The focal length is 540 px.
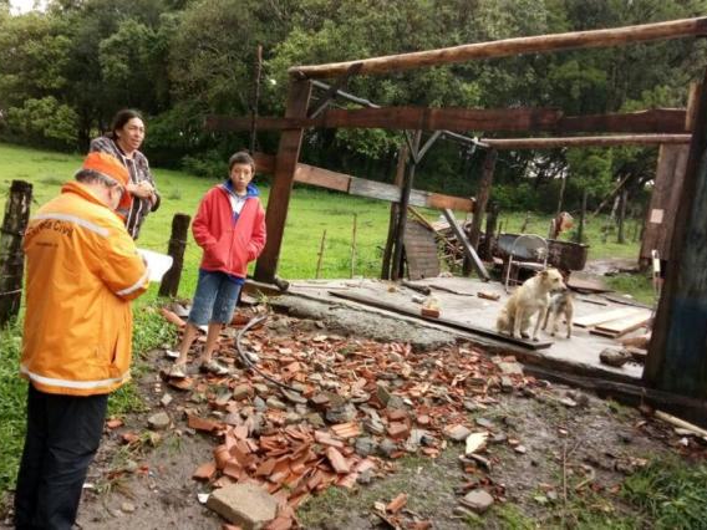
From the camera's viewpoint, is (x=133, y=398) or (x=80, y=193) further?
(x=133, y=398)

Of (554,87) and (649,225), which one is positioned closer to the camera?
(649,225)

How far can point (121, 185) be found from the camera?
9.11 ft

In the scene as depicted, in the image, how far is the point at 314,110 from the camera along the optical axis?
6846mm

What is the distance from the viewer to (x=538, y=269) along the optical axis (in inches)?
398

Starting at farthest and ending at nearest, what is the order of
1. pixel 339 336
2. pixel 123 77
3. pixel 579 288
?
1. pixel 123 77
2. pixel 579 288
3. pixel 339 336

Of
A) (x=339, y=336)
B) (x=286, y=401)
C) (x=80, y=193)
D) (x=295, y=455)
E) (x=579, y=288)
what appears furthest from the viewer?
(x=579, y=288)

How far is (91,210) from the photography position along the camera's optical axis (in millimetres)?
2560

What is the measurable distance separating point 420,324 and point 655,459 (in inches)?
108

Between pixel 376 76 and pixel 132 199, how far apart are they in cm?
2490

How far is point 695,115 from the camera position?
451 centimetres

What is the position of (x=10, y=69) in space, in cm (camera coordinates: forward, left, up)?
(4114, 2630, 1503)

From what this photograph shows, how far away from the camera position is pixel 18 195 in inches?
174

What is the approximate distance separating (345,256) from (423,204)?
16.5 ft

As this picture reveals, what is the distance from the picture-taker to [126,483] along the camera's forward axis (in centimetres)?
333

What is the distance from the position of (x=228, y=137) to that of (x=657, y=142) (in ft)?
110

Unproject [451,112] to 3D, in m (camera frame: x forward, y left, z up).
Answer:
(5.75, -1.04, 1.62)

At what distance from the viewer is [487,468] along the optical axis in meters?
3.82

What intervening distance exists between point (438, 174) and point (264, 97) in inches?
513

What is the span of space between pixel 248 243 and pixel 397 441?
2.02 metres

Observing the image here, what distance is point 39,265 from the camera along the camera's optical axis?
2540mm

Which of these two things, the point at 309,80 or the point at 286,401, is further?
the point at 309,80

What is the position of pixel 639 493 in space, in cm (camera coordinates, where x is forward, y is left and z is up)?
(369, -194, -155)
